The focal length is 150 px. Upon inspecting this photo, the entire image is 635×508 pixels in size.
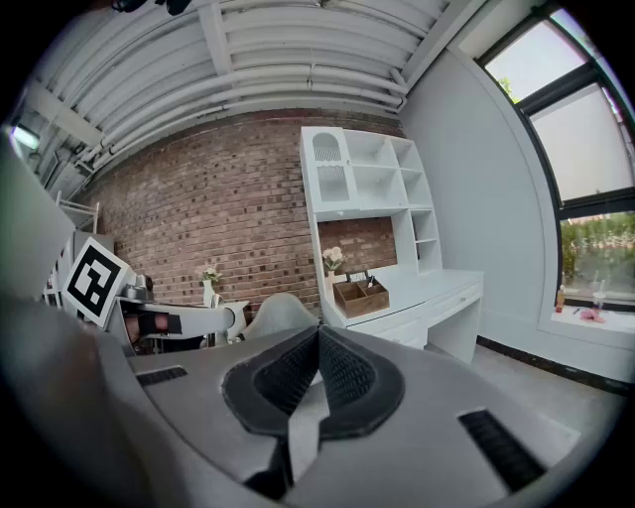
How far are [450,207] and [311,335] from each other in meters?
1.584

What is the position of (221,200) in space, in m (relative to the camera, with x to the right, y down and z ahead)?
(-0.806, -0.424, 1.070)

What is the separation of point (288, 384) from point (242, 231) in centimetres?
120.3

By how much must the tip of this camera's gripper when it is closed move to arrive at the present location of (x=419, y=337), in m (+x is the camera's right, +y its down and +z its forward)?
(0.463, 0.340, 0.450)

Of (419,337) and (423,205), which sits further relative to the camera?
(423,205)

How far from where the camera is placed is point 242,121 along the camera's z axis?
111.0 centimetres

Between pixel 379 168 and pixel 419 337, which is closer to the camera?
pixel 419 337

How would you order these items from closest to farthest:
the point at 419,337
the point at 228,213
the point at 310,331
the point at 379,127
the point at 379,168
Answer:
the point at 310,331 < the point at 419,337 < the point at 379,168 < the point at 228,213 < the point at 379,127

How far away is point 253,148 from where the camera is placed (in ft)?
3.683

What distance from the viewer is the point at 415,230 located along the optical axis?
1.246 metres

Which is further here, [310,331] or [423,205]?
[423,205]

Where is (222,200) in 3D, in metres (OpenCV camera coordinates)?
(-0.797, -0.423, 1.072)

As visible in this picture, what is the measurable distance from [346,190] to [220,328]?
3.087 feet

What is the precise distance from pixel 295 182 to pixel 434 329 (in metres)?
1.825

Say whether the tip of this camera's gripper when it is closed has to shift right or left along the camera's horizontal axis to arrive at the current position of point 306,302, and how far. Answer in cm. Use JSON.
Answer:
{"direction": "left", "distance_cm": 10.1}

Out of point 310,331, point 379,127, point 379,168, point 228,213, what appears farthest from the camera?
point 379,127

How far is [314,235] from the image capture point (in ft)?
3.132

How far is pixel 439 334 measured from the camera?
3.424ft

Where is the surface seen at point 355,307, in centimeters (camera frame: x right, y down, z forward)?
(13.7, 20.9, 54.2)

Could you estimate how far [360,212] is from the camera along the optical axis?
39.57 inches

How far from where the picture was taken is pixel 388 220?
1.297 metres

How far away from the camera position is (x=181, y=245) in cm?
100.1

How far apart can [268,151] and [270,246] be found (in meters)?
0.856

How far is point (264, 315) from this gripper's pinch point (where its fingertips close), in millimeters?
985

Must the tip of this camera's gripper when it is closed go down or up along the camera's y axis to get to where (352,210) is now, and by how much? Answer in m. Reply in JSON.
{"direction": "up", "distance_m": 0.319}

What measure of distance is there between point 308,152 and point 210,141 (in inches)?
42.48

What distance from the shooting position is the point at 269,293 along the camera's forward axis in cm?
110.8
